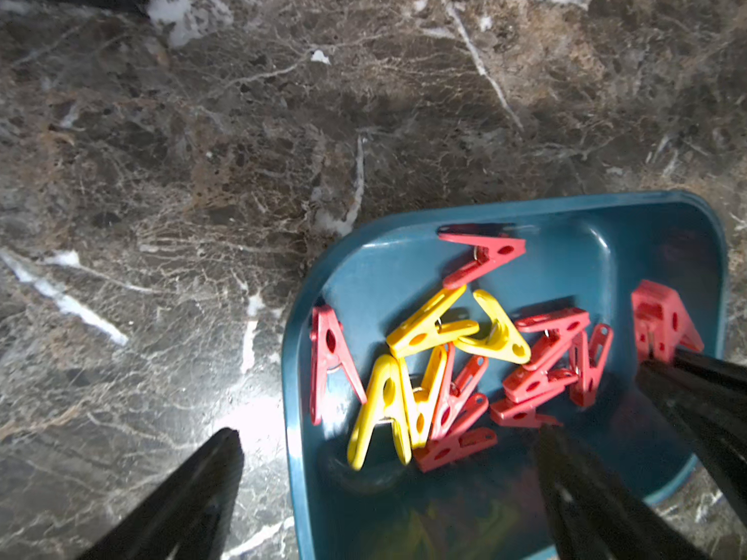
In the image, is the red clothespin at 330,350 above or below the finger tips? In the image, the red clothespin at 330,350 is above the finger tips.
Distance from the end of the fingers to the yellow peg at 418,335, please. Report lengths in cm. My estimate: 10.2 cm.
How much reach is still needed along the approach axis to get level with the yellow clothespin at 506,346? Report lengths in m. That'd be 0.098 m.
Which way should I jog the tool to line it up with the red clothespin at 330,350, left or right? Left, no doubt.
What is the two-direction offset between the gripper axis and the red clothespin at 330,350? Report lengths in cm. It's 2.8 cm left and 3.5 cm down.
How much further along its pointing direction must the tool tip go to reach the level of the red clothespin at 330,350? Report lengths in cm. I'd say 7.1 cm.
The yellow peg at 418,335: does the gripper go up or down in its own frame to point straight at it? Move the gripper down.
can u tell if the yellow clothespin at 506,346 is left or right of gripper Right!
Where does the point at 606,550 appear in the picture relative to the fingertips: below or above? In the picture, the point at 606,550 is below the fingertips.
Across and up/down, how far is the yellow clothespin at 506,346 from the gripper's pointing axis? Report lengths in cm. Shift 7.4 cm right and 5.6 cm down.
